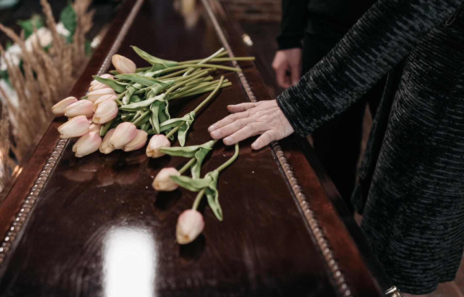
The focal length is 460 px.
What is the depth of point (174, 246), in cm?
65.9
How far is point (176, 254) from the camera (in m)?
0.649
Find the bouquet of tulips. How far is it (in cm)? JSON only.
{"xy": [140, 103], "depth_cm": 82.3}
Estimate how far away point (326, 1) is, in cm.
118.4
